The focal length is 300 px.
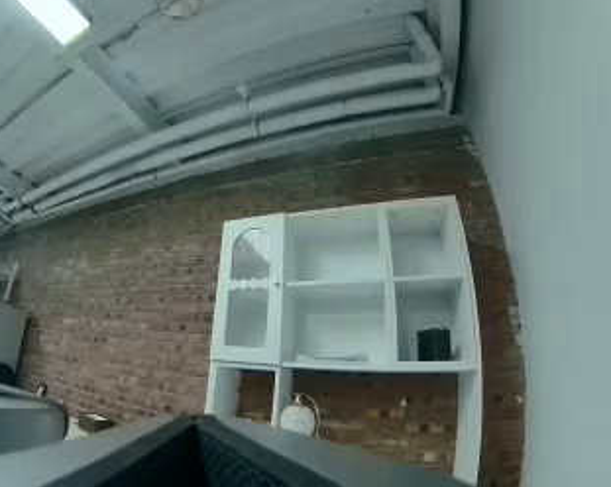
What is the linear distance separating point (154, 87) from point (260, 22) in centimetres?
80.3

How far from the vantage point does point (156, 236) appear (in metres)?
1.848

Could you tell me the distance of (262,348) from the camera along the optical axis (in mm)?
1081

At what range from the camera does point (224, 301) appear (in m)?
1.193

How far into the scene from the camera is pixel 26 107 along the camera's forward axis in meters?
1.505

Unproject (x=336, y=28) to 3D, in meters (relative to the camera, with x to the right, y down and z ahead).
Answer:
(0.241, -1.174, 1.534)

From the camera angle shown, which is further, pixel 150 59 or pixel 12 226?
pixel 12 226

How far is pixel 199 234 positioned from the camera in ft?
5.799

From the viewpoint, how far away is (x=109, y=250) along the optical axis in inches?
74.98

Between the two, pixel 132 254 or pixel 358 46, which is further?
pixel 132 254

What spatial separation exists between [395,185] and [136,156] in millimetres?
1669

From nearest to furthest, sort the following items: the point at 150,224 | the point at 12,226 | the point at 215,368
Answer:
the point at 215,368 → the point at 150,224 → the point at 12,226

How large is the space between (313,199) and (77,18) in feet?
4.832

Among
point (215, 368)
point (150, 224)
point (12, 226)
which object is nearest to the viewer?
point (215, 368)

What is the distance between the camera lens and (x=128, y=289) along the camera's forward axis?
1.706 m

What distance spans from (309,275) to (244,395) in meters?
0.657

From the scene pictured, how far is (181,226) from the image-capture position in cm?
182.9

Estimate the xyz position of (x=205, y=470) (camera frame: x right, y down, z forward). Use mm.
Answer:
(-30, 81, 84)

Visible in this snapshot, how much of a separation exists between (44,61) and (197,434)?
7.659ft

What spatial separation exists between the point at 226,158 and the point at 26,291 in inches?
92.25

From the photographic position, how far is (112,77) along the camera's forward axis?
1.449 meters

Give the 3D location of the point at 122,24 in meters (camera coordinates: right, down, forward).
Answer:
(-0.910, -1.290, 1.269)

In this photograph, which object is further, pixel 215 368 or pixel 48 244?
pixel 48 244
